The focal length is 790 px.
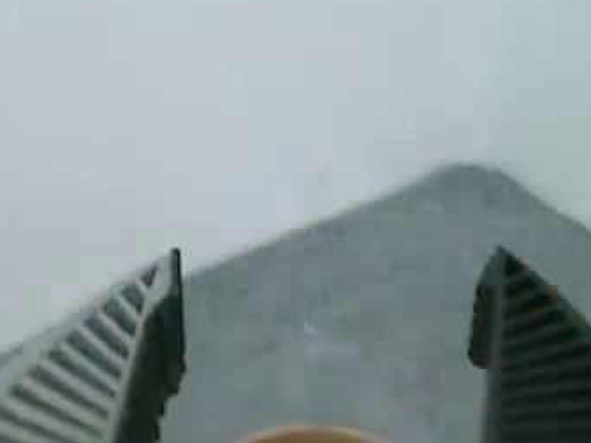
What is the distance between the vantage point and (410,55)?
632mm

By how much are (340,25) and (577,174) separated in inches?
10.43

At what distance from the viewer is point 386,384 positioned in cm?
51.8

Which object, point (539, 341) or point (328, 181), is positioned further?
point (328, 181)

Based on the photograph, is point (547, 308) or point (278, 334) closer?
point (547, 308)

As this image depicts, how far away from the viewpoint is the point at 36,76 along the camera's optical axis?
41.5 centimetres

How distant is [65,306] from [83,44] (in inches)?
7.00

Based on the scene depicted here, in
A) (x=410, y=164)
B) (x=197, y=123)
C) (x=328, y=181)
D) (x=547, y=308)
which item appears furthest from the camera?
(x=410, y=164)

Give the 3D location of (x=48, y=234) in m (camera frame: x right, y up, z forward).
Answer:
(-0.149, -0.008, 0.474)

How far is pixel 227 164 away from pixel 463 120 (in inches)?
10.87

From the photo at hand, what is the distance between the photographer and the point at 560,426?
94 millimetres

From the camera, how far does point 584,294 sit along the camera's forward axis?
2.054 feet

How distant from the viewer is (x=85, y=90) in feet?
1.45

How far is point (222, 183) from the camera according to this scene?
55.6 cm

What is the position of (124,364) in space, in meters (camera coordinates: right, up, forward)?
(-0.022, -0.018, 0.102)

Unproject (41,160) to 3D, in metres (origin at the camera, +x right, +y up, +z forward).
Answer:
(-0.145, 0.034, 0.445)

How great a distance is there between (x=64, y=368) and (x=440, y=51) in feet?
1.96

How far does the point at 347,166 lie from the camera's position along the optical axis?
2.120 feet

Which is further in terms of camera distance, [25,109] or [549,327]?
[25,109]

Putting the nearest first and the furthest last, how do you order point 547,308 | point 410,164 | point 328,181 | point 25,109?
1. point 547,308
2. point 25,109
3. point 328,181
4. point 410,164

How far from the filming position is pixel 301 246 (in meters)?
0.63

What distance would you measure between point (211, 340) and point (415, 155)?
275mm

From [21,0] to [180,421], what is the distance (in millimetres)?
253
